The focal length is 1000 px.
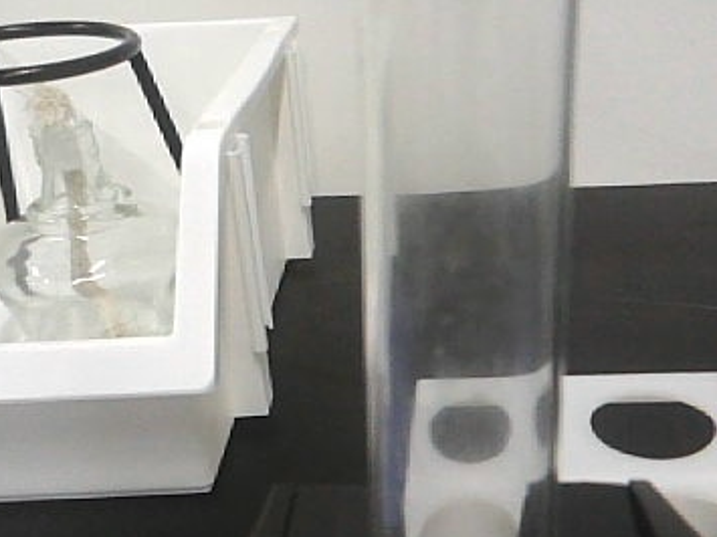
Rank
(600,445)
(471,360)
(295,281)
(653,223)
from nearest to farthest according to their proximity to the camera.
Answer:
(471,360), (600,445), (295,281), (653,223)

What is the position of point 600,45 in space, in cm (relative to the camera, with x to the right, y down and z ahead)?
(12.9, -11.9, 52.4)

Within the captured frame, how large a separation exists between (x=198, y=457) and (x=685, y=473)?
0.158 meters

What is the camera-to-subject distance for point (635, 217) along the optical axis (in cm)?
51.0

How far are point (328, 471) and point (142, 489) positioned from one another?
60 mm

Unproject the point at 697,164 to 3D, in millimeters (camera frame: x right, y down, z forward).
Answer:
(191, -59, 546)

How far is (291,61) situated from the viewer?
1.469 ft

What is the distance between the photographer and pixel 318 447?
13.81 inches

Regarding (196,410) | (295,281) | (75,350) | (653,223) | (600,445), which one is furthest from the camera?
(653,223)

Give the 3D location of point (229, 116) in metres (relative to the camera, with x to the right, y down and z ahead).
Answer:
(-0.041, -0.049, 0.329)

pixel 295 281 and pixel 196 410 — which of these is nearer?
pixel 196 410

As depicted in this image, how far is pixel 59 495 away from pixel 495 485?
27.6 centimetres

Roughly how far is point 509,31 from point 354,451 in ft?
0.912

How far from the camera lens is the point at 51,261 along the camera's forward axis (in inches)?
14.97

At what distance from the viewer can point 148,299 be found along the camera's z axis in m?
0.398

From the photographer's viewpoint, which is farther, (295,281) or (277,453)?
(295,281)

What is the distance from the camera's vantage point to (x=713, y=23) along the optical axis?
1.683 feet

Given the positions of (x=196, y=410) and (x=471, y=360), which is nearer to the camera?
(x=471, y=360)

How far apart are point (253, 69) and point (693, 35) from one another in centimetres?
25.7

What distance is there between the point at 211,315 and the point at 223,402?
0.176ft

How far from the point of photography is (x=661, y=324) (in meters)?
0.408

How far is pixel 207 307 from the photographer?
0.294 m

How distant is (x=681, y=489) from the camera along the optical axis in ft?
1.019
